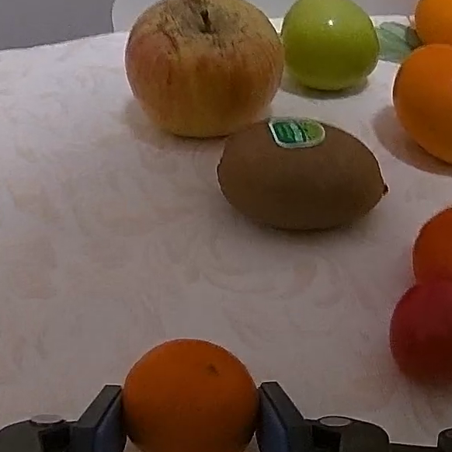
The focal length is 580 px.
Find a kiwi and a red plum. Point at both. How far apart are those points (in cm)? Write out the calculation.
Kiwi: pixel (300, 175), depth ≈ 20.5 cm
Red plum: pixel (436, 328), depth ≈ 16.2 cm
Difference in the image plane ≈ 6.2 cm
Depth difference = 20.5 − 16.2 = 4.3 cm
Total distance = √(difference in the image plane² + depth difference²) = √(6.2² + 4.3²) = 7.5 cm
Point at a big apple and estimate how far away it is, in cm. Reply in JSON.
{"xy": [203, 62], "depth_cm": 23.0}
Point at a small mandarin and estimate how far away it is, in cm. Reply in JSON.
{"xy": [190, 403], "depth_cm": 13.0}
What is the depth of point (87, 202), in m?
0.244
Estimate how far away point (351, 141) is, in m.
0.215
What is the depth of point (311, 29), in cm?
27.2
